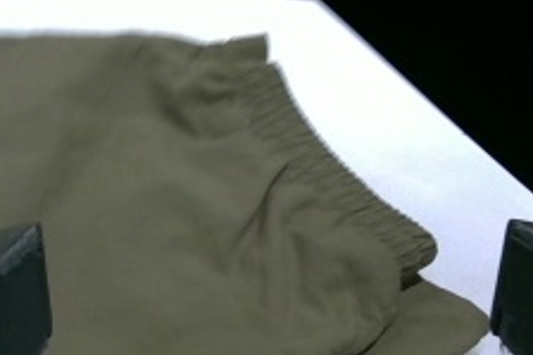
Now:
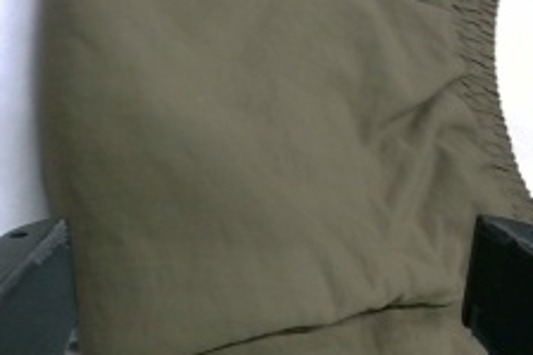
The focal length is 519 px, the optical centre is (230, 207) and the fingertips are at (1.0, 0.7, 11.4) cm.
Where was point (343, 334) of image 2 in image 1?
out of view
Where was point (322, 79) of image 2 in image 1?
[161, 253]
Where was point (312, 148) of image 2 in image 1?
[174, 308]
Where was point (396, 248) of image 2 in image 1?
[280, 340]
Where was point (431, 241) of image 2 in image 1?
[321, 310]
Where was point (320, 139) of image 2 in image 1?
[178, 297]
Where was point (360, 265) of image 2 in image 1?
out of view
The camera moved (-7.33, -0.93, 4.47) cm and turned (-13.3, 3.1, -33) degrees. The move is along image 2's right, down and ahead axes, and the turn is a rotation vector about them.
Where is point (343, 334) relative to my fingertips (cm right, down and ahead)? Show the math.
Match in image 1: out of view, so can't triangulate
Depth by eye ≈ 17.8 cm
Right of the camera = (x - centre x) × depth / focal length = (343 - 230) × 17.8 / 519 = 3.9 cm
Down from the camera = (y - centre y) × depth / focal length = (334 - 207) × 17.8 / 519 = 4.4 cm
From the fingertips = (right, down, depth) - fingertips = (3.9, 4.4, 17.8) - (1.0, 0.7, 11.4) = (2.9, 3.7, 6.4) cm
Between the fingers? no
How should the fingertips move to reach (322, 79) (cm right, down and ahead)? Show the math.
Match in image 1: (161, 253)
Lens distortion: small
Without the rotation = (161, 253) rotated by (13.3, -3.1, 33) degrees = (152, 84)
Parallax in x = 152 - 322 = -170 px
Pixels from centre = 152 - 230 = -78 px
Depth = (focal length × move right - pixels from centre × move ahead) / parallax = (519 × (-7.33) - (-78) × 4.47) / (-170) = (-3804.27 - (-348.66)) / (-170) = -3455.61 / (-170) = 20.3 cm
Right of the camera = (x - centre x) × depth / focal length = (322 - 230) × 20.3 / 519 = 3.6 cm
Down from the camera = (y - centre y) × depth / focal length = (79 - 207) × 20.3 / 519 = -5.0 cm
From the fingertips = (right, down, depth) - fingertips = (3.6, -5.0, 20.3) - (1.0, 0.7, 11.4) = (2.6, -5.7, 8.9) cm
Between the fingers? no
